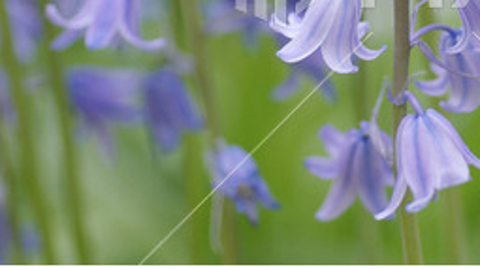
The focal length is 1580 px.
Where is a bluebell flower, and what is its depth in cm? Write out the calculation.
Pixel: (430, 158)
Edge pixels: (383, 219), (450, 125)
Span in the image = √((450 − 383)² + (219 − 125)²) = 115 px
True span ≈ 1.9 cm
Depth = focal length × true span ÷ span in the image = 1580 × 1.9 ÷ 115 = 26.1 cm
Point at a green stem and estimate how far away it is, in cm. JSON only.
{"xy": [44, 0], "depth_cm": 36.0}
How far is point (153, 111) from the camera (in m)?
0.373
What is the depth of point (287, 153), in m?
0.439
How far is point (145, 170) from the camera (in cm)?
46.4
